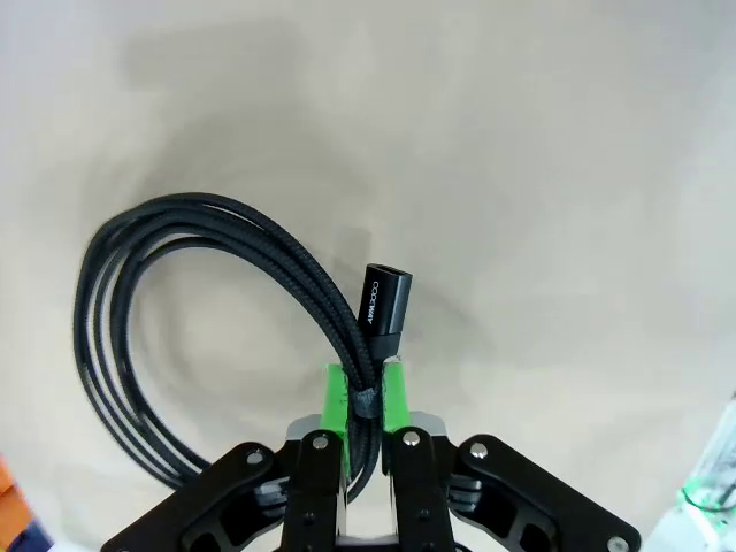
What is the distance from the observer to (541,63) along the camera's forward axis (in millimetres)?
141

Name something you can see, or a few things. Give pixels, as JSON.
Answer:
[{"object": "cable", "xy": [122, 292]}]

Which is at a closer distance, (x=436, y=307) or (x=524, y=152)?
(x=524, y=152)

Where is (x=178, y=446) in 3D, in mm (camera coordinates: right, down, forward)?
(-97, 84, 190)

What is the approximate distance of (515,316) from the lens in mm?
181

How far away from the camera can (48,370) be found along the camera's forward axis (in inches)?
8.48

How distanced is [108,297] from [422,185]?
0.16 m

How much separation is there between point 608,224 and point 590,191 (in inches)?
0.72

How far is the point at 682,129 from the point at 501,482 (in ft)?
0.57

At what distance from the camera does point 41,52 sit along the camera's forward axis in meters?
0.14

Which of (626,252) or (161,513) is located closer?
(161,513)

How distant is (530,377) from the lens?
192 mm

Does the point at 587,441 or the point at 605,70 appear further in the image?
the point at 587,441

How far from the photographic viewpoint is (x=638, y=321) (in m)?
0.18

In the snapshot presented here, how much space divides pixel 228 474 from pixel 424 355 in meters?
0.12

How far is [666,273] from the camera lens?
168 millimetres

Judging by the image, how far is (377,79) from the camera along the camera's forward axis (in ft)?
0.49

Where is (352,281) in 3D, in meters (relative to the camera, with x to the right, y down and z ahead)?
(-0.006, -0.001, 0.180)
